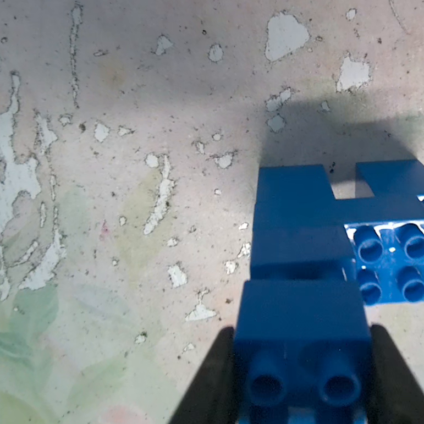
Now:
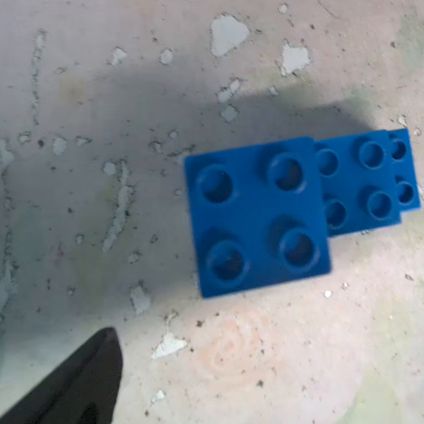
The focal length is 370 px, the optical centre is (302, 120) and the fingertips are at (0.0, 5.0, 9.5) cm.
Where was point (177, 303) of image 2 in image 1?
[210, 283]
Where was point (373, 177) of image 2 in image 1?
[417, 260]
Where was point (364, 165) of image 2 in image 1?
[408, 255]
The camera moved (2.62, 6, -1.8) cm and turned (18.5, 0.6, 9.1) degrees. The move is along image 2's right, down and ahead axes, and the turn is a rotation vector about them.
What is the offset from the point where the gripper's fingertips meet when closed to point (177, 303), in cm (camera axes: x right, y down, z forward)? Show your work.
In image 1: (210, 283)
Lens distortion: small
Corrected for the turn = (210, 283) rotated by (-18.5, -0.6, -9.1) degrees = (228, 475)
Disparity in y = 475 - 303 = 172 px
Pixels from centre = 475 - 120 = 355 px
Depth = (focal length · move down - pixels from centre · move ahead) / disparity = (370 · 6 - 355 · (-1.8)) / 172 = (2220 - (-639)) / 172 = 2859 / 172 = 16.6 cm
Right of the camera ≈ -5.6 cm
Down from the camera ≈ 7.6 cm
From the fingertips = (right, down, depth) - fingertips = (-5.6, 7.6, 16.6) - (0.0, 5.0, 9.5) = (-5.6, 2.6, 7.1) cm
Between the fingers? no
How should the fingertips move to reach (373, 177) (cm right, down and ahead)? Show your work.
In image 1: (417, 260)
Lens distortion: small
Corrected for the turn = (417, 260) rotated by (-18.5, -0.6, -9.1) degrees = (470, 394)
Disparity in y = 394 - 177 = 217 px
Pixels from centre = 394 - 120 = 274 px
Depth = (focal length · move down - pixels from centre · move ahead) / disparity = (370 · 6 - 274 · (-1.8)) / 217 = (2220 - (-493.2)) / 217 = 2713.2 / 217 = 12.5 cm
Right of the camera = (x - centre x) · depth / focal length = (373 - 302) · 12.5 / 370 = 2.4 cm
Down from the camera = (y - centre y) · depth / focal length = (177 - 120) · 12.5 / 370 = 1.9 cm
From the fingertips = (right, down, depth) - fingertips = (2.4, 1.9, 12.5) - (0.0, 5.0, 9.5) = (2.4, -3.1, 3.0) cm
Between the fingers? no
